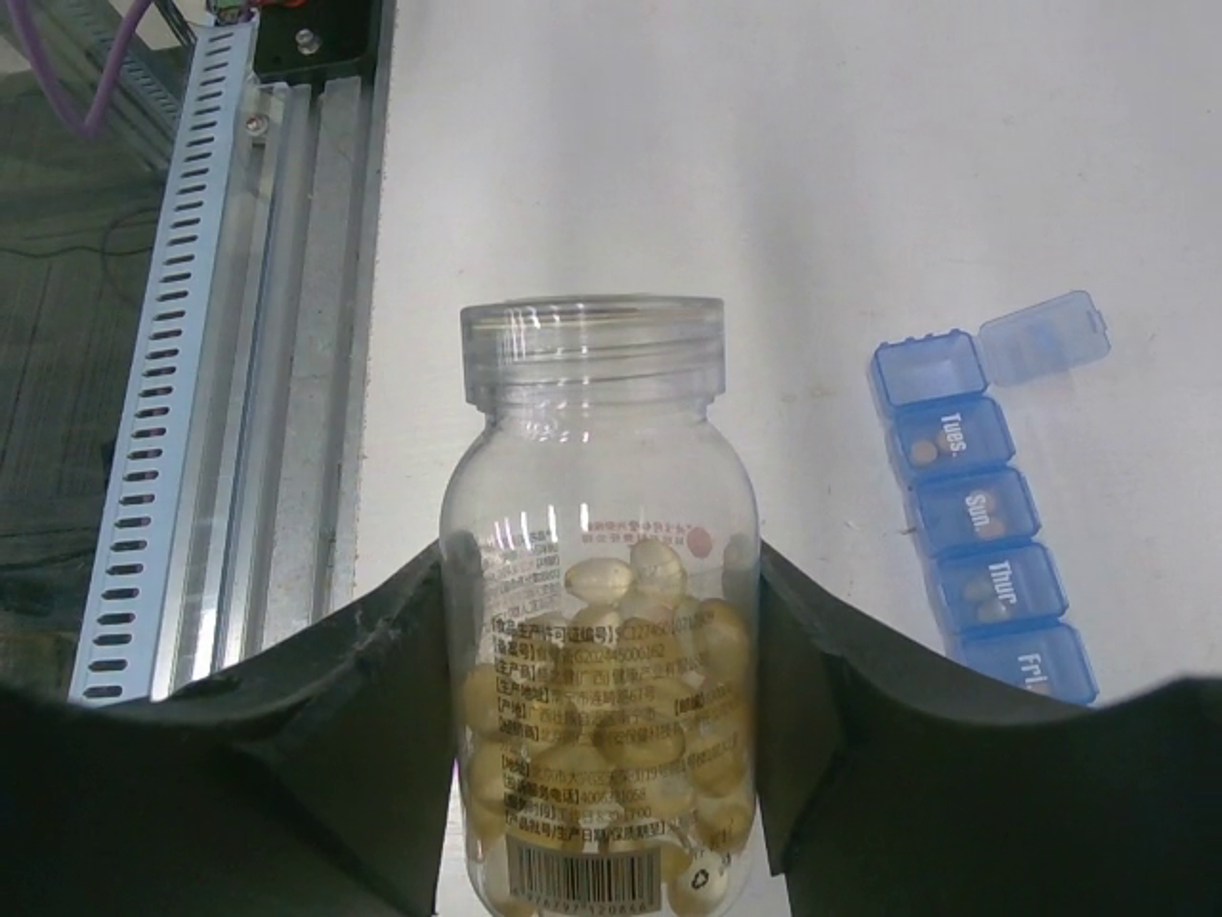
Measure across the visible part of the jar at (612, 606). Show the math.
True size ≈ 4.7 cm
Endpoints: (447, 606), (755, 606)
Apparent size = 755 − 447 = 308 px
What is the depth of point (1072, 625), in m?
0.25
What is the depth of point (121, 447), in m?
0.35
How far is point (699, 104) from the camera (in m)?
0.37
